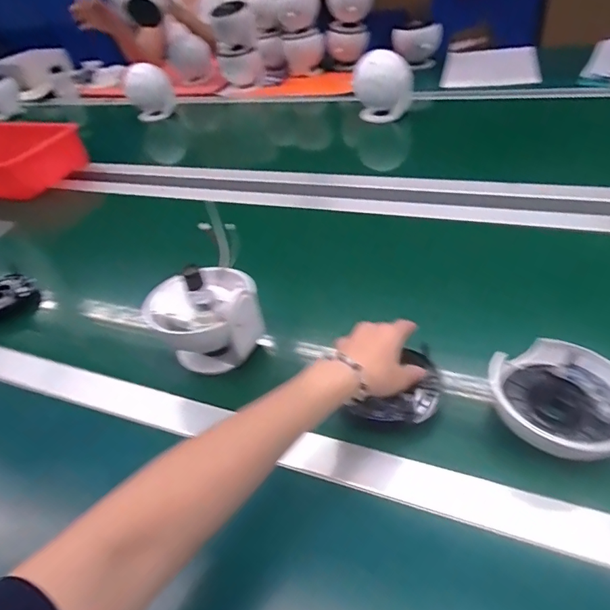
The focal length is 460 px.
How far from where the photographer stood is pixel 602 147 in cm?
99.9

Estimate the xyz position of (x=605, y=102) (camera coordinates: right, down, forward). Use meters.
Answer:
(0.625, -0.421, 0.955)

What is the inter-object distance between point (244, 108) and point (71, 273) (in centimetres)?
68.9

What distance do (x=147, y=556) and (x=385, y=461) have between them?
266 mm

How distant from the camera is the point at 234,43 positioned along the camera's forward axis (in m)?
1.176

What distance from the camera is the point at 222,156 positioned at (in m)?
1.489

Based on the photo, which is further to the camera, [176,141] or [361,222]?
[176,141]

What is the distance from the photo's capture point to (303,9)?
4.200 ft

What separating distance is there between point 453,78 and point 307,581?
43.76 inches

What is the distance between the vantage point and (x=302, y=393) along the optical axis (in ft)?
1.153

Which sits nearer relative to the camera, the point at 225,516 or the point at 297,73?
the point at 225,516

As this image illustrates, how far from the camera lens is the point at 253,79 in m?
1.288

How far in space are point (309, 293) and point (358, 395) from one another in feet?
2.041

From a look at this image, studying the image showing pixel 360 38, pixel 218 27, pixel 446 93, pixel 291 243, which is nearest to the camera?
pixel 291 243

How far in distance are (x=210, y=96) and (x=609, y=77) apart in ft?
3.148

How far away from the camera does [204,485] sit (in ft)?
0.984

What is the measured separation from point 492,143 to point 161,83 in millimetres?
820

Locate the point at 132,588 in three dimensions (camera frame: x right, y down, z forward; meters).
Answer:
(-0.098, 0.162, 0.263)

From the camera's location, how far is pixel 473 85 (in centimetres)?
107.3

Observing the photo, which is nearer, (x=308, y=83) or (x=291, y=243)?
(x=291, y=243)

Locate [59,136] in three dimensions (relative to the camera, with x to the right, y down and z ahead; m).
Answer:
(-0.521, -0.357, 0.972)

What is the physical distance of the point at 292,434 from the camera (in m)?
0.346

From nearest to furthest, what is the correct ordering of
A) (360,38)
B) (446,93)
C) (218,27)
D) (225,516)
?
(225,516), (446,93), (218,27), (360,38)
